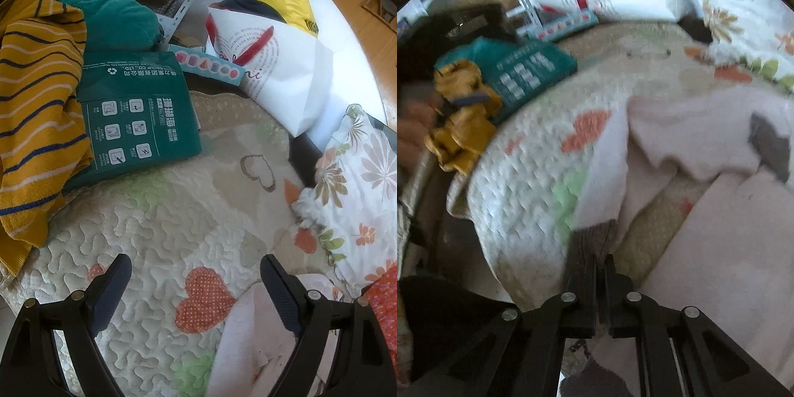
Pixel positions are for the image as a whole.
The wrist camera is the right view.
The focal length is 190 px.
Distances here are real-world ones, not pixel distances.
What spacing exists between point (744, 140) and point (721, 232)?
4.46 inches

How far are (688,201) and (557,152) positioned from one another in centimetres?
15.5

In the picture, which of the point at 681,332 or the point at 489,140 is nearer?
the point at 681,332

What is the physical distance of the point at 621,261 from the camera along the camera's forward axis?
132 mm

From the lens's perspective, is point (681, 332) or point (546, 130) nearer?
point (681, 332)

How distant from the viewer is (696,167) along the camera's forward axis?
0.497ft

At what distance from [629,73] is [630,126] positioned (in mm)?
197

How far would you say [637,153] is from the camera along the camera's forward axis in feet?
0.562

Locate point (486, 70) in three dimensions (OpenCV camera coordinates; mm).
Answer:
(-276, -334, 335)

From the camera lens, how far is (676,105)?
0.635ft

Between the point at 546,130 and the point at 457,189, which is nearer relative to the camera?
the point at 546,130

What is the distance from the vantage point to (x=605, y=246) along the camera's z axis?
13.5cm

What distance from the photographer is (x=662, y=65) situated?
28.2 cm

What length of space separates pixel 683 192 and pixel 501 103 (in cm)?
36.3

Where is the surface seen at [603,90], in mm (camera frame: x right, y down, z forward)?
(13, -179, 273)

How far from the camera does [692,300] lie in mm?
102

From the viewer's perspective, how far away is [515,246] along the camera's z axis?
0.175m
